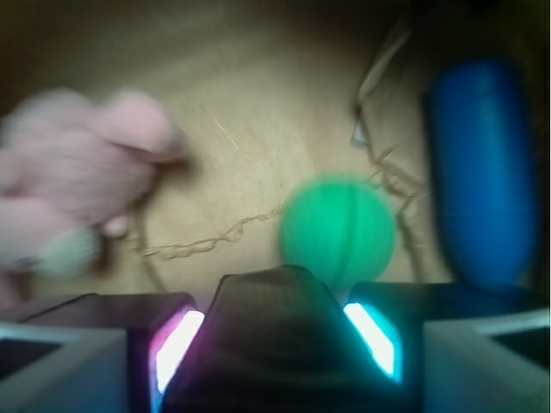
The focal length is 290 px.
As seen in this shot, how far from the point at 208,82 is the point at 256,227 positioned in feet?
0.232

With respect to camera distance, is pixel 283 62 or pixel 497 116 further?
pixel 283 62

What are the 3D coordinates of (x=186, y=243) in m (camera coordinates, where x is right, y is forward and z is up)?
(-0.033, 0.123, -0.014)

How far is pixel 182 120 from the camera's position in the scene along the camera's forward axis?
0.419ft

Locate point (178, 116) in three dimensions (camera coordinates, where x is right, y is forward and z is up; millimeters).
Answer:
(-38, 128, 43)

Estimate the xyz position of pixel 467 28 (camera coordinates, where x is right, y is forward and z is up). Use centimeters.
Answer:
(9.6, 12.0, 8.5)

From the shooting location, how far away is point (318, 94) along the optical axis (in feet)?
0.428

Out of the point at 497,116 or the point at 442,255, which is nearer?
the point at 497,116

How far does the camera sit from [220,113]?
12.9cm

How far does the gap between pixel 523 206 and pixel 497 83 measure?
0.157 feet

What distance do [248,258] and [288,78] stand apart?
84 millimetres

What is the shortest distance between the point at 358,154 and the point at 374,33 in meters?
0.059

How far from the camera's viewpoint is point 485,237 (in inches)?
4.07

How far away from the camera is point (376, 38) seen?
0.130 m

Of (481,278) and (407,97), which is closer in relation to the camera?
(481,278)

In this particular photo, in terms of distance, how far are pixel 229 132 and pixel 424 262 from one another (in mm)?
107

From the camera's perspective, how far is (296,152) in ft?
0.423

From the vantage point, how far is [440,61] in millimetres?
126

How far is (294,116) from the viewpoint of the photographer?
0.426 ft

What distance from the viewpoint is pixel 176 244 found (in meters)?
0.123

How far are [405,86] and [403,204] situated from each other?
56mm
